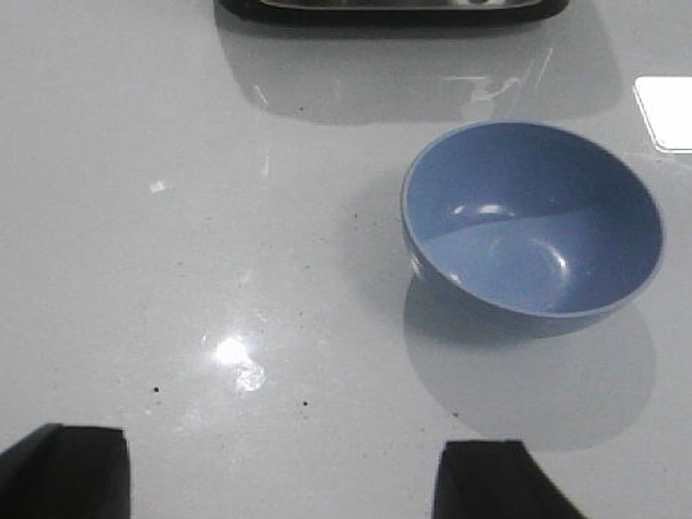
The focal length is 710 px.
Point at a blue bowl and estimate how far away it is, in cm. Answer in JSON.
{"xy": [533, 232], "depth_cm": 42.7}
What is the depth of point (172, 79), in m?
0.508
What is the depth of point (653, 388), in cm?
37.7
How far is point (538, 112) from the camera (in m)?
0.495
